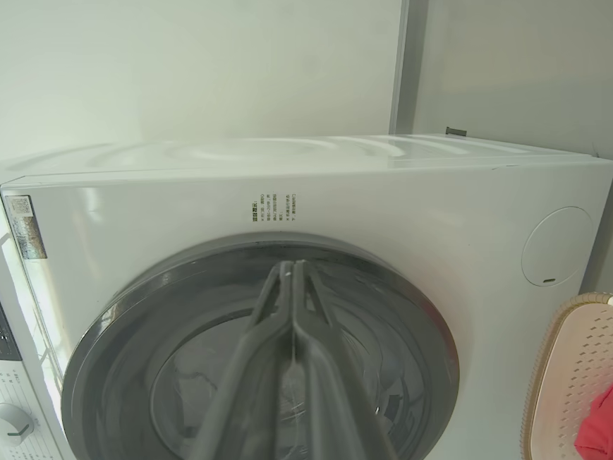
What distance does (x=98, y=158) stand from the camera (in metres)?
0.487

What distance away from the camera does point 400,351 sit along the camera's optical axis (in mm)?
437

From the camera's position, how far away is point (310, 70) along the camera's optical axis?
0.925 metres

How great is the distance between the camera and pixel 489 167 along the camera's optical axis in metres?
0.411

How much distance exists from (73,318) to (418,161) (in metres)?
0.449

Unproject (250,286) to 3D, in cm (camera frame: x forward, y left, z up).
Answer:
(39.1, 6.4, -6.4)

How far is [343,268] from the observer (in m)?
0.394

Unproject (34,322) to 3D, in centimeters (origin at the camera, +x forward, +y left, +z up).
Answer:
(40.9, 33.2, -11.2)

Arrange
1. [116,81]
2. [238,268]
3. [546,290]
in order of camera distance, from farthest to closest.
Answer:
1. [116,81]
2. [546,290]
3. [238,268]

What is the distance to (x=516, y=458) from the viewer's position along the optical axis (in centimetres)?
56.9

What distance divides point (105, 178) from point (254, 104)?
0.628m

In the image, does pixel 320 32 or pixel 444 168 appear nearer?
pixel 444 168

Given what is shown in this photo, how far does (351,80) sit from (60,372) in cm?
88.9

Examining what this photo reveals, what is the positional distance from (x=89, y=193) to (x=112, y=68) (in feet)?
2.136

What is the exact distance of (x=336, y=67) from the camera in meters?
0.932

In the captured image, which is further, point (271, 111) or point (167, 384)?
point (271, 111)

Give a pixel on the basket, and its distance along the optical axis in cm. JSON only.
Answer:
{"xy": [583, 364], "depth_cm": 39.4}

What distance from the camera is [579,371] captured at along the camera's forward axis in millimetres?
398
